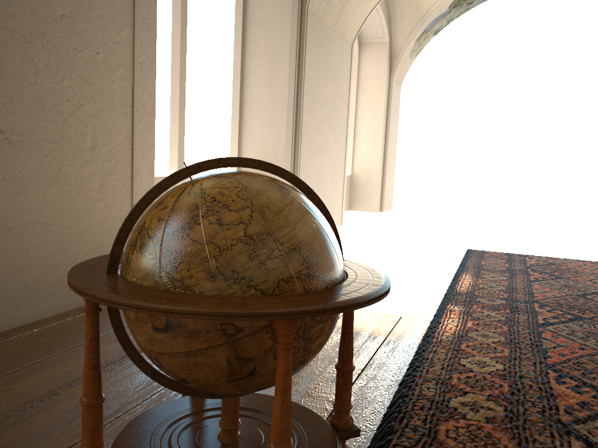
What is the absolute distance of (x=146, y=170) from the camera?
594cm

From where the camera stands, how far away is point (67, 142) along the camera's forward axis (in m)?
4.74

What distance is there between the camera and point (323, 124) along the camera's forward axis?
11.2 m

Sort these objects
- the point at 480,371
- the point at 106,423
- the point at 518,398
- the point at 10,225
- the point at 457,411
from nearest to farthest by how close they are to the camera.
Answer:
the point at 106,423
the point at 457,411
the point at 518,398
the point at 480,371
the point at 10,225

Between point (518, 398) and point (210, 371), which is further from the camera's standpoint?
point (518, 398)

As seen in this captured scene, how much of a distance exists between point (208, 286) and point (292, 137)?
826cm

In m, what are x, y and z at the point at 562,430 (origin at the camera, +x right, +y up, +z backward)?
(1.47, -1.15, -2.98)

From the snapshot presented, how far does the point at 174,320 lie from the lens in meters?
1.83

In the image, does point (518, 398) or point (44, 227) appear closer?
point (518, 398)

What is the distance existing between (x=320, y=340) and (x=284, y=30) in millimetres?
8321

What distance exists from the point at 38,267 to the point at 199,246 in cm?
330

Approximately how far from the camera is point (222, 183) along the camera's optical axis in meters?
2.01

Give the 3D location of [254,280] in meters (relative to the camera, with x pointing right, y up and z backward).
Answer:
(-0.15, -0.19, -1.81)

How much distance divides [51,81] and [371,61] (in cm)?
1354

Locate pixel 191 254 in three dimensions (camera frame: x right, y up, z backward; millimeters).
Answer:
(-361, -103, -1825)

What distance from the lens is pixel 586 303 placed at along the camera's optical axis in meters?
6.07

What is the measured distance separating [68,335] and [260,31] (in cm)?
694

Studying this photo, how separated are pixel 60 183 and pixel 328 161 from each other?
7.55 m

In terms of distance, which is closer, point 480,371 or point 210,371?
point 210,371

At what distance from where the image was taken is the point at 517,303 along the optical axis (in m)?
5.91

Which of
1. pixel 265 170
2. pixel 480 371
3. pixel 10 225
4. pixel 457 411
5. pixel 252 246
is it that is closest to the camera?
pixel 252 246

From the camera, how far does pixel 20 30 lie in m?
4.20

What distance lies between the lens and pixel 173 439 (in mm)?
2284
